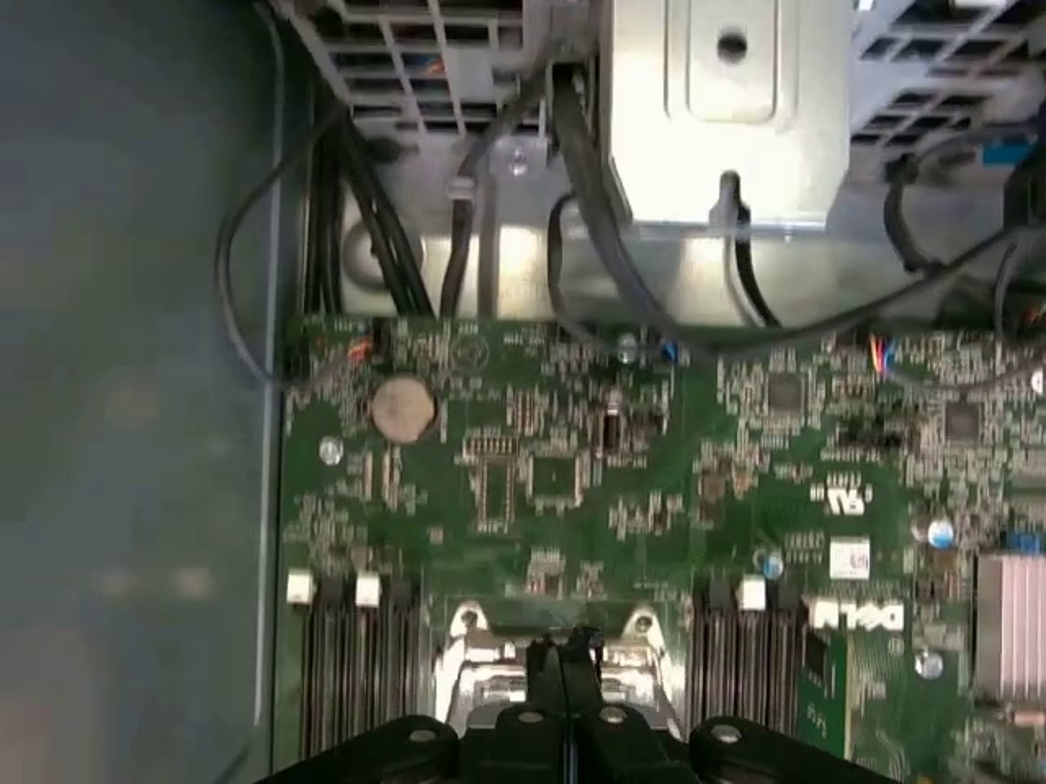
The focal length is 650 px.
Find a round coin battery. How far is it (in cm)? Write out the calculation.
Pixel: (406, 409)
Endpoints: (379, 431), (427, 383)
Apparent size = √((427 − 379)² + (431 − 383)²) = 68 px
Physical size ≈ 2.1 cm
Depth = focal length × physical size / apparent size = 650 × 2.1 / 68 = 20.1 cm
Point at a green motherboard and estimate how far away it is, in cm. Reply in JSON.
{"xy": [558, 474], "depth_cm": 21.1}
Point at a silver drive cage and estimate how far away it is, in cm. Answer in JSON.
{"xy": [726, 115], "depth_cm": 12.9}
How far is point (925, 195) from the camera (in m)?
0.226
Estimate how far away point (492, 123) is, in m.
0.204
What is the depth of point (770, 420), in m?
0.210
